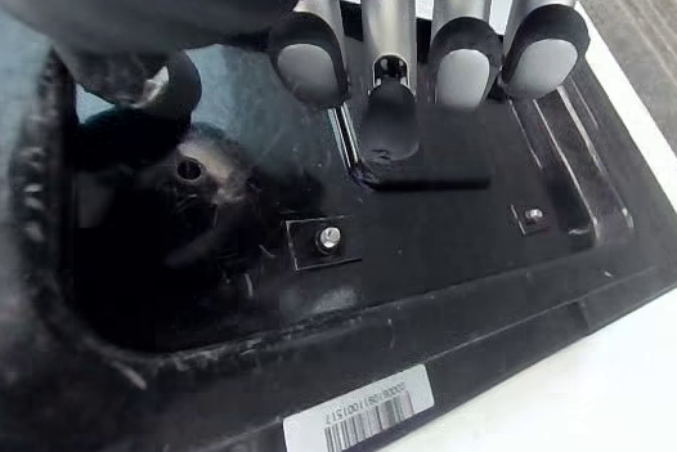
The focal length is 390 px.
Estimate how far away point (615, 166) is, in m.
0.23
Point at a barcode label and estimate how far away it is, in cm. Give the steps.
Pixel: (358, 420)
Edge pixels: (286, 447), (432, 389)
Apparent size = √((432 − 286)² + (447 − 389)²) = 157 px
True size ≈ 4.7 cm
Distance = focal length × true size ÷ apparent size = 390 × 4.7 ÷ 157 = 11.7 cm
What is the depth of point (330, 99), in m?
0.11
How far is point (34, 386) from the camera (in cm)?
7.0
